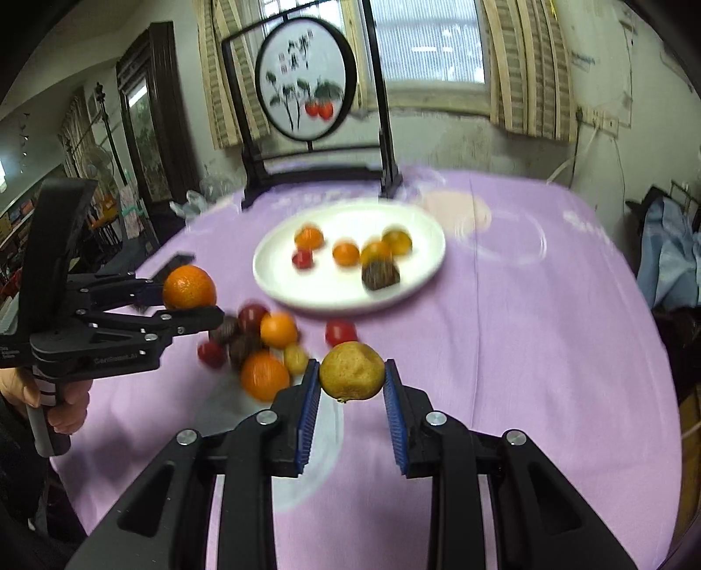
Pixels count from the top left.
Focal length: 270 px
How far is the spot at pixel (430, 388) from me, looking through this camera? 218 millimetres
Which sits further from the lens, the spot at pixel (534, 400) or the spot at pixel (437, 303)? the spot at pixel (437, 303)
What's the depth of the spot at pixel (409, 468) in this frame? 65 millimetres
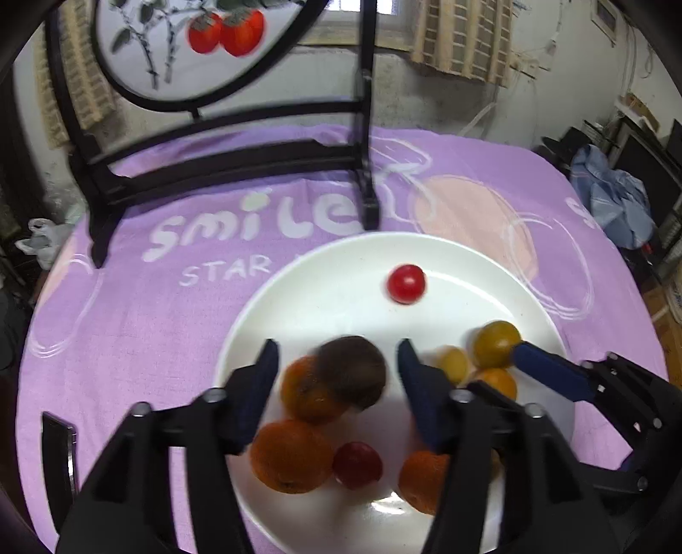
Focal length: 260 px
How far is the spot at pixel (277, 194) from me, looking through this camera? 279 millimetres
Which sits further from the lens, the spot at pixel (362, 224) or the spot at pixel (399, 325)? the spot at pixel (362, 224)
What's the depth of the spot at pixel (131, 382) in this frame? 155 millimetres
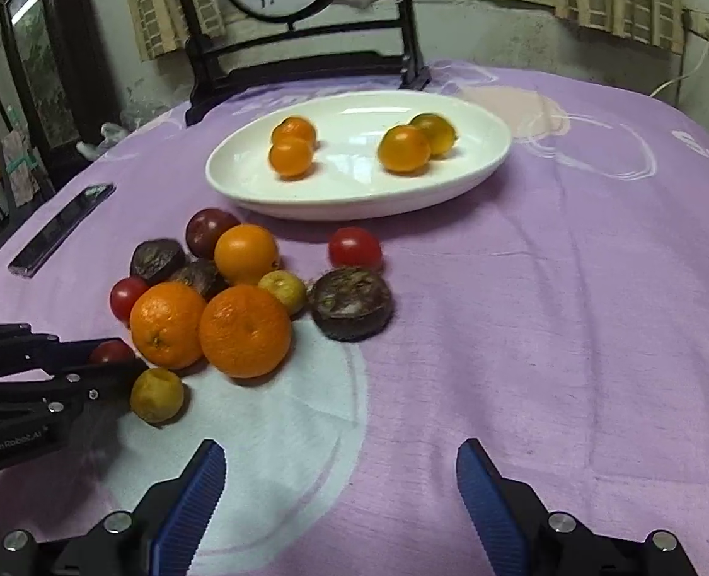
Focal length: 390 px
How far is the spot at pixel (179, 210) from me, looking through this camera? 326 millimetres
Which sits further from the lens, the spot at pixel (464, 248) or the spot at pixel (97, 70)? the spot at pixel (97, 70)
What's the depth of the spot at pixel (357, 354) in this frame? 186 millimetres
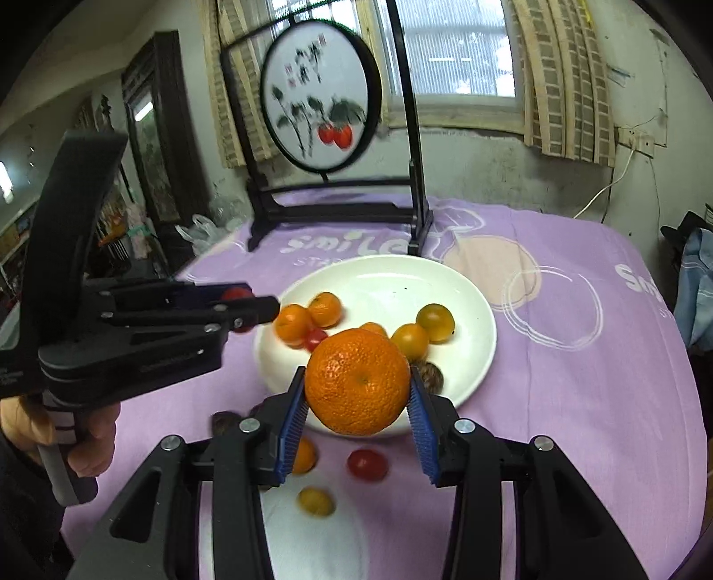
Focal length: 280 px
How far is the spot at pixel (161, 326) from me, looking through this camera? 93 millimetres
Which sits further from the lens, the spot at pixel (333, 314) or the spot at pixel (144, 354)? the spot at pixel (333, 314)
What's the depth of the spot at pixel (379, 219) in this frame? 474 millimetres
